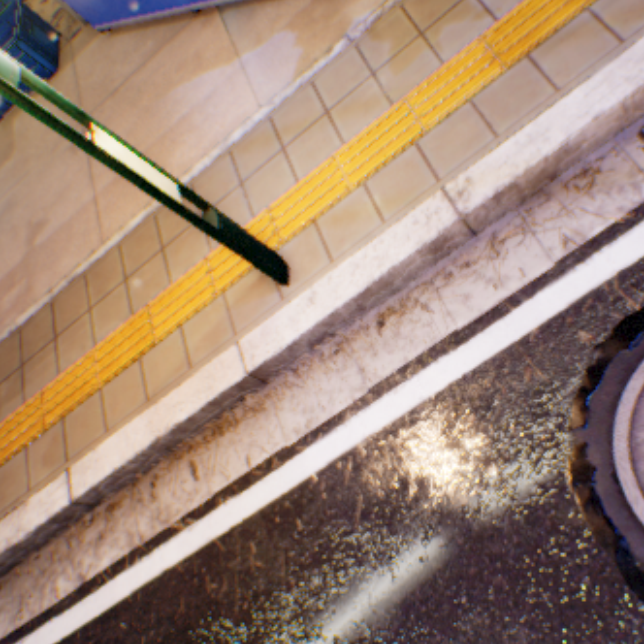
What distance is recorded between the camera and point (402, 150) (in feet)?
11.0

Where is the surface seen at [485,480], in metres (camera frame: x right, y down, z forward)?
(0.72, 0.69, 2.56)

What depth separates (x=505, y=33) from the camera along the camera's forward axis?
3.22 metres

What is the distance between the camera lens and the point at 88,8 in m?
5.72

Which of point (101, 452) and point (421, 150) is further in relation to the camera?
point (101, 452)

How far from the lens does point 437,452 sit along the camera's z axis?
2752 mm

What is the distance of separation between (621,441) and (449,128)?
5.93 feet

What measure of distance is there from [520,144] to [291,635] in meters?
2.54

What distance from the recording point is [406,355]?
306 centimetres

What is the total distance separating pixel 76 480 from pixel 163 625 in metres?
1.05

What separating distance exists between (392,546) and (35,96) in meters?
5.69

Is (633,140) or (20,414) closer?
(633,140)

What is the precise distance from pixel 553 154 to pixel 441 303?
2.85 feet

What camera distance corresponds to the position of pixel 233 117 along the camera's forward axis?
4.43 meters

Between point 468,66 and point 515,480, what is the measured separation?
85.0 inches

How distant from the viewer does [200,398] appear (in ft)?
11.6

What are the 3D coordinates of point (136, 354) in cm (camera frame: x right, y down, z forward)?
(-108, 21, 401)

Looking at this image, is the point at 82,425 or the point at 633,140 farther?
the point at 82,425

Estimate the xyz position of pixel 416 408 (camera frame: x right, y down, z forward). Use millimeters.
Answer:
(464, 420, 2917)

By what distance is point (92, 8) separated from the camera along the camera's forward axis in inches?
224

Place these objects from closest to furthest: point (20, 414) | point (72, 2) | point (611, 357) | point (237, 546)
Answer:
point (611, 357)
point (237, 546)
point (20, 414)
point (72, 2)

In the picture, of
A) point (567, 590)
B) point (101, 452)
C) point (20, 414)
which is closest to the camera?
point (567, 590)

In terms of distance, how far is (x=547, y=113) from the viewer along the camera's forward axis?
113 inches
